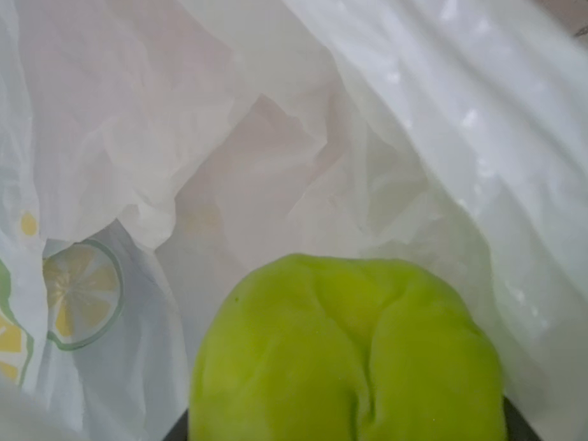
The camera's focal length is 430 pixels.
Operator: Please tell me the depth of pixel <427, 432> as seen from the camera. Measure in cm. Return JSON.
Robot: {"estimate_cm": 7.3}
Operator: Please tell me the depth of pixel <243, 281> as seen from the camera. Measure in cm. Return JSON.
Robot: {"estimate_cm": 8.6}
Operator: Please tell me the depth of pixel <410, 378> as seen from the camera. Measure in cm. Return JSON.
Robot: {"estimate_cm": 7.6}
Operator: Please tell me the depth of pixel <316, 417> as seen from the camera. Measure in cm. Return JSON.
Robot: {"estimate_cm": 7.3}
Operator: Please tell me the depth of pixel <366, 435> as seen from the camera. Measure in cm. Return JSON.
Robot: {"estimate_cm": 7.2}
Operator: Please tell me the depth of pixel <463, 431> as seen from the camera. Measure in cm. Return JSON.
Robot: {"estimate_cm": 7.4}
